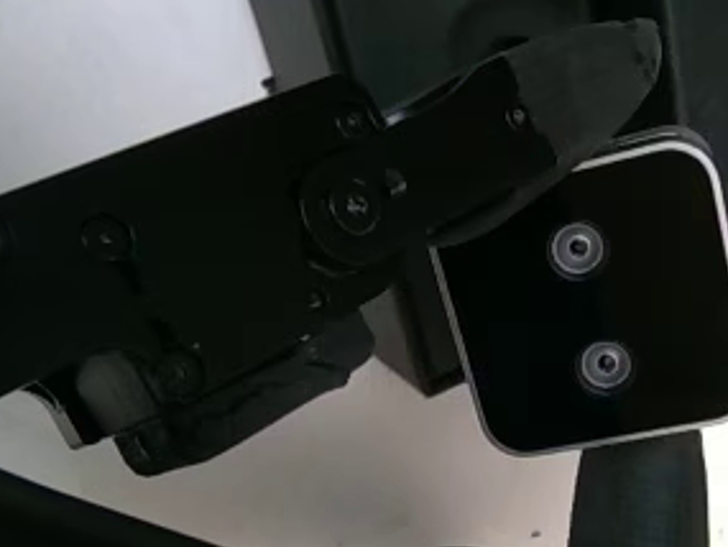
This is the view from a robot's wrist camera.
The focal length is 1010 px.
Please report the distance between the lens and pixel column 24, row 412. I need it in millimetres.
The depth is 195 millimetres.
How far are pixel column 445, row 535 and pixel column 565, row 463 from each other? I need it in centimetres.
Straight line: 3.6 centimetres.
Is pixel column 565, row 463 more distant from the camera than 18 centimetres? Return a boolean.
True
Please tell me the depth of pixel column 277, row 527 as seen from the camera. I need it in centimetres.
Pixel column 277, row 527 sits about 22.3 centimetres away.
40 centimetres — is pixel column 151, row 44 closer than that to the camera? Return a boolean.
True
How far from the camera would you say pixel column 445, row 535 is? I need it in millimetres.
About 241 millimetres.
